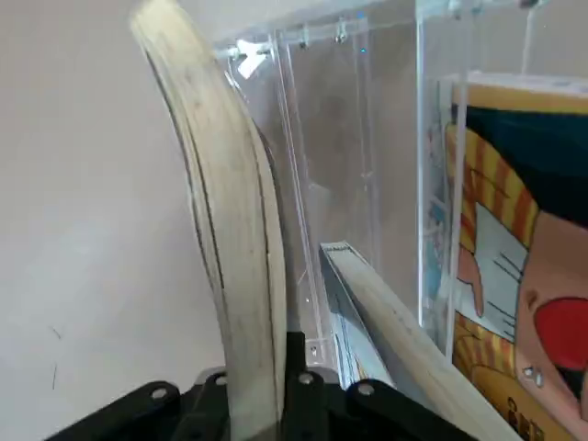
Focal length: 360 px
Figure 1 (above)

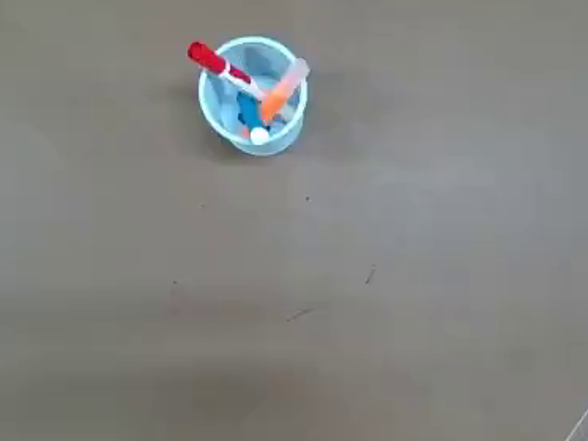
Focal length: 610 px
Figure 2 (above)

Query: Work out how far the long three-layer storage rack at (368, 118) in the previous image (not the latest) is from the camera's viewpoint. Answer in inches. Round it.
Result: 12 inches
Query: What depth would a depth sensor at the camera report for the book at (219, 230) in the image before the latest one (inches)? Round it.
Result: 3 inches
